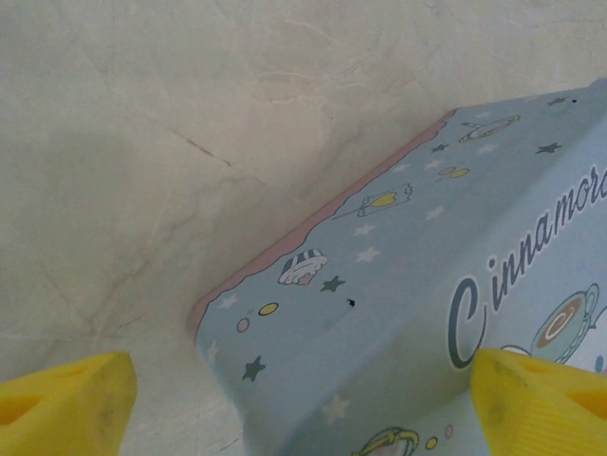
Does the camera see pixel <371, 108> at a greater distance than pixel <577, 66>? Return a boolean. false
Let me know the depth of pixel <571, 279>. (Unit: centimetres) 10.5 centimetres
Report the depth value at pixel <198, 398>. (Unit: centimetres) 13.8 centimetres
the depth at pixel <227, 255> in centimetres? 13.5 centimetres
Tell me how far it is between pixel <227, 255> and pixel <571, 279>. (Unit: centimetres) 10.8 centimetres
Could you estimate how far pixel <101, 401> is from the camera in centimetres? 7.9 centimetres
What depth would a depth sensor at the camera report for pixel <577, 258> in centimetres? 10.5 centimetres
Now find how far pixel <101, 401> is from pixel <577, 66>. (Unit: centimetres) 29.8 centimetres
